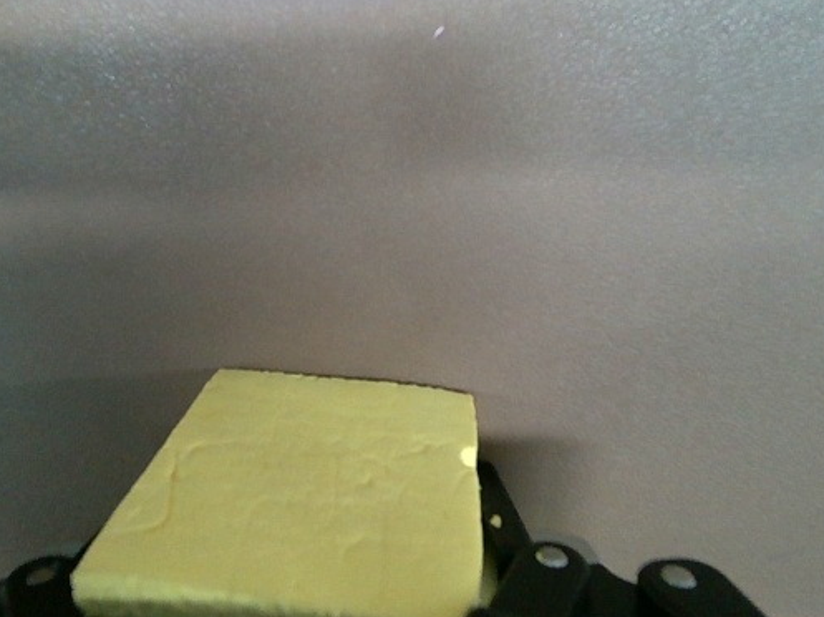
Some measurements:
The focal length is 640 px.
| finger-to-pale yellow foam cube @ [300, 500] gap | 2.4 in |
